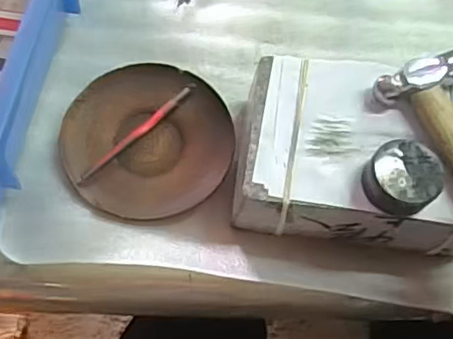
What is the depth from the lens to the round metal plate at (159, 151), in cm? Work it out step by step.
Edges: (57, 142), (236, 142)
Actual span across the view ≈ 12.1 cm
Apparent span = 236 - 57 = 179 px
Focal length ≈ 570 px
Depth = focal length × actual span / apparent span = 570 × 12.1 / 179 = 38.5 cm
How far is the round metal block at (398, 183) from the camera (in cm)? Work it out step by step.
Edges: (360, 178), (445, 178)
Actual span across the view ≈ 4.6 cm
Apparent span = 445 - 360 = 85 px
Depth = focal length × actual span / apparent span = 570 × 4.6 / 85 = 30.8 cm
